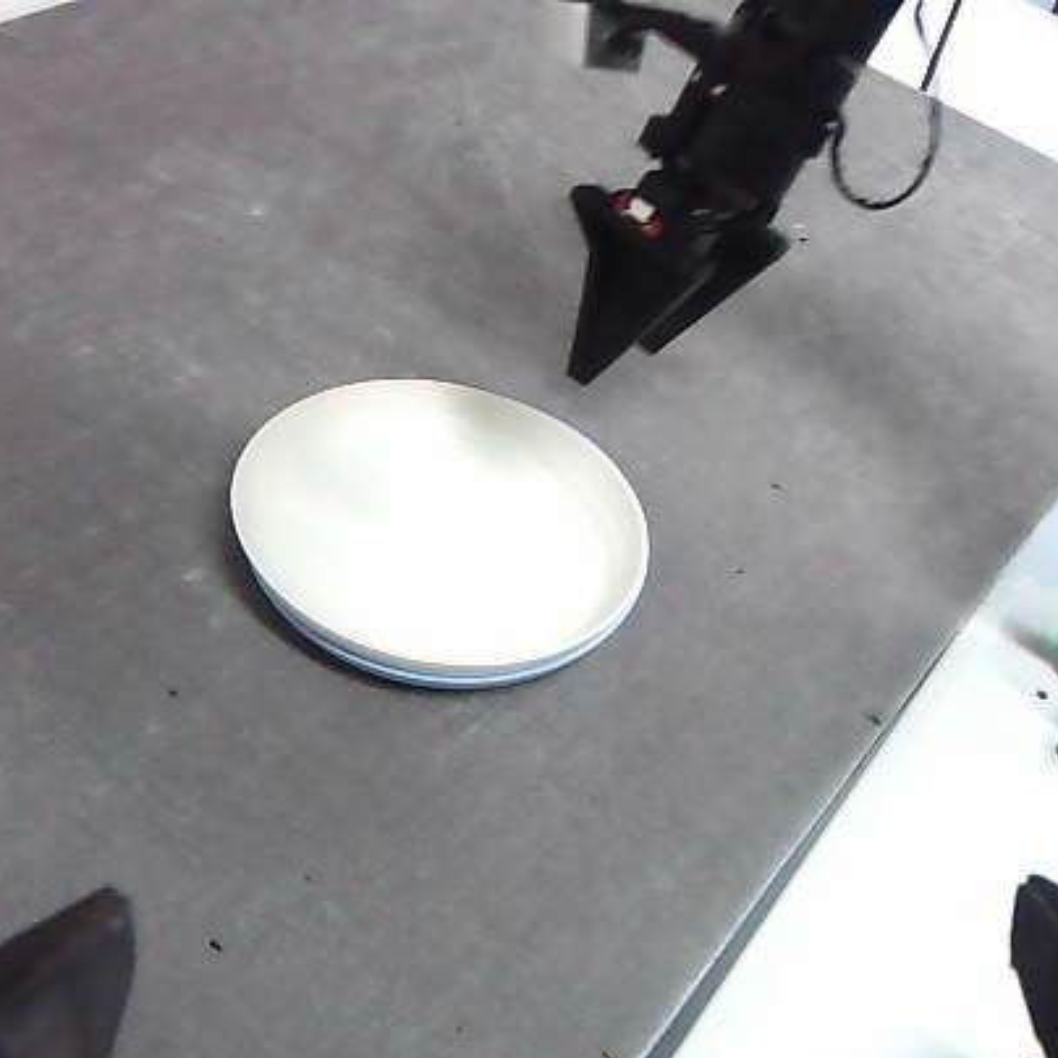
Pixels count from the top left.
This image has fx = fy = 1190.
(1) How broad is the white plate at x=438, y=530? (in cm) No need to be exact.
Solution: 20 cm.
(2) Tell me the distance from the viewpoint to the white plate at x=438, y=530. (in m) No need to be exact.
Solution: 0.60 m.
